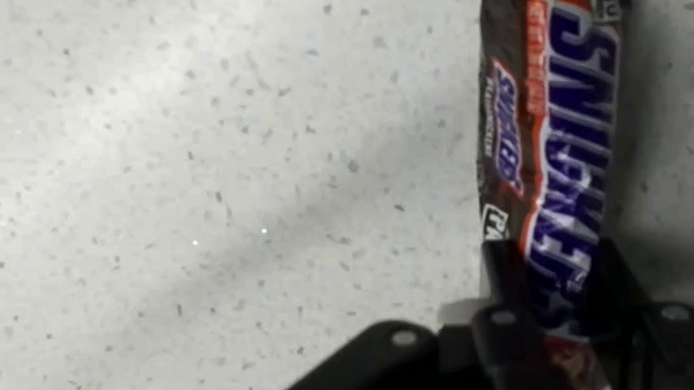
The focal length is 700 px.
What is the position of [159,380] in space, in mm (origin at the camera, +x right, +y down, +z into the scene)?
(-59, 60, 230)

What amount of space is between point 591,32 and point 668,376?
0.067 m

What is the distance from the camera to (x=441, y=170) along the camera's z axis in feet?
0.605

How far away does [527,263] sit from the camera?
14.8cm

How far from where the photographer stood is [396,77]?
181 millimetres

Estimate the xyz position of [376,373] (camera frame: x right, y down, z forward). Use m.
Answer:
(0.005, 0.028, 0.109)

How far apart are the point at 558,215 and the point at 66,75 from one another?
144mm

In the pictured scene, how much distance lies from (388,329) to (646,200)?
8.8 cm

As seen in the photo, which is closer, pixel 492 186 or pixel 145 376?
pixel 492 186

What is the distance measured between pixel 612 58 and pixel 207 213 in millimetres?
123

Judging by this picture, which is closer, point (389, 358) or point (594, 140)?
point (389, 358)

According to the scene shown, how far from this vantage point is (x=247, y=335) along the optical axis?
0.216 metres

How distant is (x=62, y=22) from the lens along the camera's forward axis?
0.670 ft

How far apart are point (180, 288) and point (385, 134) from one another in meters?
0.081

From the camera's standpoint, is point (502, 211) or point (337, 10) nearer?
point (502, 211)

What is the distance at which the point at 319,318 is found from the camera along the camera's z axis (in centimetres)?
20.7

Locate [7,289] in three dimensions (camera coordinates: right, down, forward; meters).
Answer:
(-0.107, 0.030, 0.236)

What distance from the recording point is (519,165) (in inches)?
5.81

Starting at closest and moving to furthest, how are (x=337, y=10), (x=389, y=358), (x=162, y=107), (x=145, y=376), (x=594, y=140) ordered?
(x=389, y=358) < (x=594, y=140) < (x=337, y=10) < (x=162, y=107) < (x=145, y=376)

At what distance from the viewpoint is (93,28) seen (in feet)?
0.663

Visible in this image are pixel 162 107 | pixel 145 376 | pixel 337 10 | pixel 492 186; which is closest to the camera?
pixel 492 186

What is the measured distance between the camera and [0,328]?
0.241m

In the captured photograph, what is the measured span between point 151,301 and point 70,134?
0.055m
